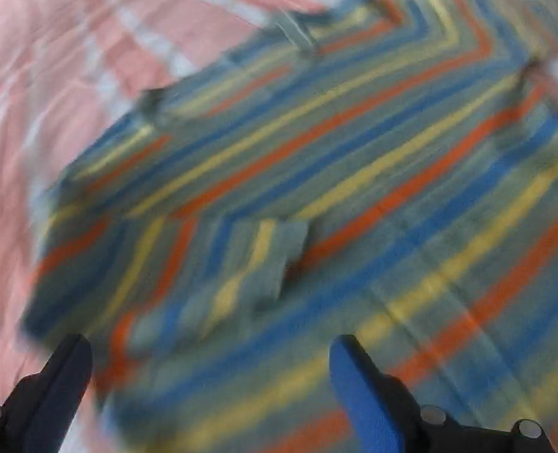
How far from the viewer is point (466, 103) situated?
0.778ft

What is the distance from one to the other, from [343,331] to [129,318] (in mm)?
119

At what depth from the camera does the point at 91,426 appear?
16.5cm

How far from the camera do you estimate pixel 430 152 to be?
0.719 ft

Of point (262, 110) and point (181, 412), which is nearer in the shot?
point (181, 412)

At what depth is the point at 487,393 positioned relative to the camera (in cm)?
14.0

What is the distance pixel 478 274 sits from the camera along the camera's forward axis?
171mm

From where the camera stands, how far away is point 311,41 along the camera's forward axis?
1.026 ft

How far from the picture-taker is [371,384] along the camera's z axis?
3.42 inches

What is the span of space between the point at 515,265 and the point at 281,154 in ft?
0.532

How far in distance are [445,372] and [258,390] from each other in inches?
3.51

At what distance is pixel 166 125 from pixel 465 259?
0.249 meters

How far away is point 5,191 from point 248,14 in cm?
34.0

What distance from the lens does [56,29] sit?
0.625 metres

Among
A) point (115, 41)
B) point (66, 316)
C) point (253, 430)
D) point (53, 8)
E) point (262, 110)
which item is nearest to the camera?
point (253, 430)

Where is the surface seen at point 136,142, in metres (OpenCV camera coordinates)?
(-0.120, -0.074, 0.296)

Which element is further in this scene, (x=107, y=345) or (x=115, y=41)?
(x=115, y=41)

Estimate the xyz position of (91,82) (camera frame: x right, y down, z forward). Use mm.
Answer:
(-222, -182, 392)

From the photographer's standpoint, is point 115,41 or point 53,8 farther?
point 53,8

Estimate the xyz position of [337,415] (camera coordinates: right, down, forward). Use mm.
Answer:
(29, 83, 151)

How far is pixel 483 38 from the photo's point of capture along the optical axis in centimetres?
28.0

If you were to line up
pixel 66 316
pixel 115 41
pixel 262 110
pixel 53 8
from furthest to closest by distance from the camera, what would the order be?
1. pixel 53 8
2. pixel 115 41
3. pixel 262 110
4. pixel 66 316

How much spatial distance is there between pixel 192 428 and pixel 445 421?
0.130 m
